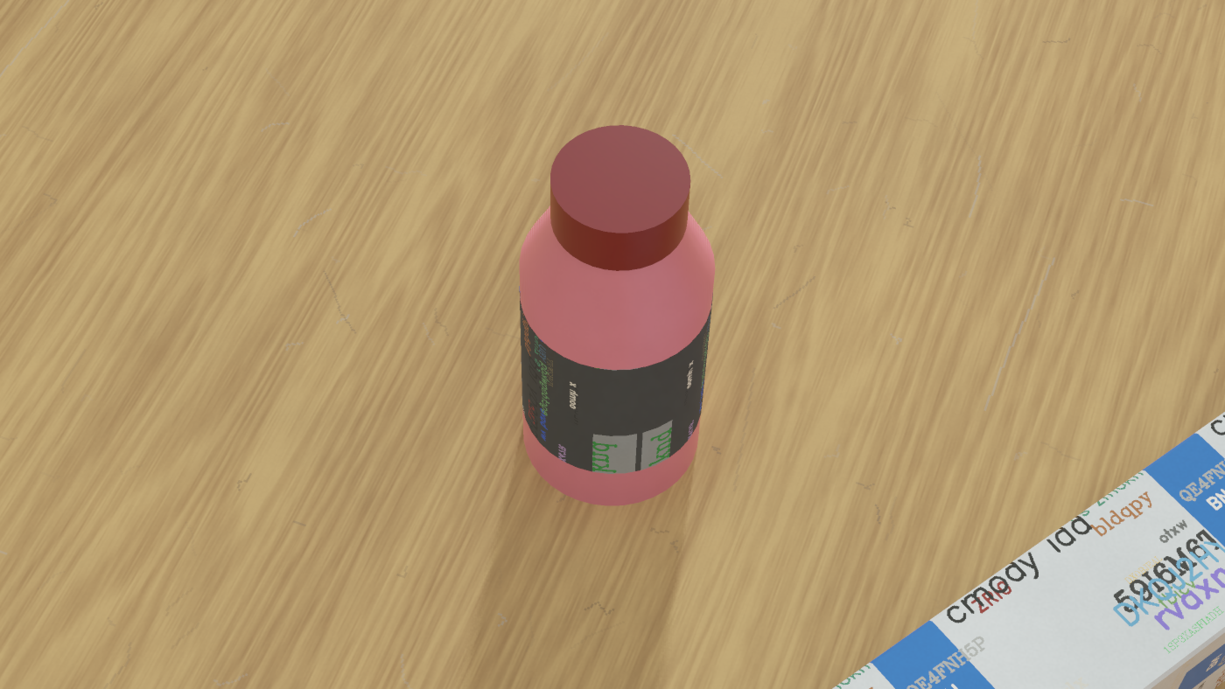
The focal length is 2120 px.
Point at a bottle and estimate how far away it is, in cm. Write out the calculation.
Pixel: (615, 319)
Edges: (520, 315), (710, 315)
Apparent span = 710 - 520 = 190 px
True span: about 4.3 cm
Depth = focal length * true span / apparent span = 2120 * 4.3 / 190 = 48.0 cm
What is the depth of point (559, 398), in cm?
48.7
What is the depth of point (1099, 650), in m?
0.45
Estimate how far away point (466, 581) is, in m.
0.51
